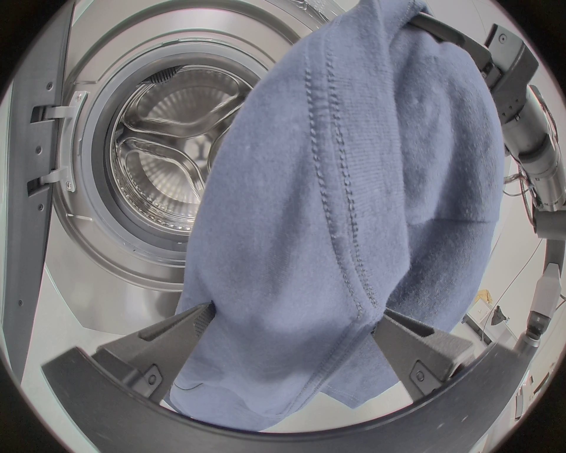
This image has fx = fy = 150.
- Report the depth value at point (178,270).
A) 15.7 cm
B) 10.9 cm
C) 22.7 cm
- C) 22.7 cm
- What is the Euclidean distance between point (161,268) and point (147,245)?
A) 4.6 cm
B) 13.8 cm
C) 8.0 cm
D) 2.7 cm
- A) 4.6 cm
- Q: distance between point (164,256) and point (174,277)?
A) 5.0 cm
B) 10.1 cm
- A) 5.0 cm
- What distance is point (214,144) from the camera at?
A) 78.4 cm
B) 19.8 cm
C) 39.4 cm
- C) 39.4 cm
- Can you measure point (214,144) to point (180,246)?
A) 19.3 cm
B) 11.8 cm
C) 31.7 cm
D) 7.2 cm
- C) 31.7 cm
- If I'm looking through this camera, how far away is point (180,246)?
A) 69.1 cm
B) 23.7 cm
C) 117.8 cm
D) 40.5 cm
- B) 23.7 cm
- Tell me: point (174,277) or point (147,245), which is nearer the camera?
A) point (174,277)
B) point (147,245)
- B) point (147,245)
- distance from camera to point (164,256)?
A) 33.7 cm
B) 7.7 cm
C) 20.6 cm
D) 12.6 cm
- C) 20.6 cm
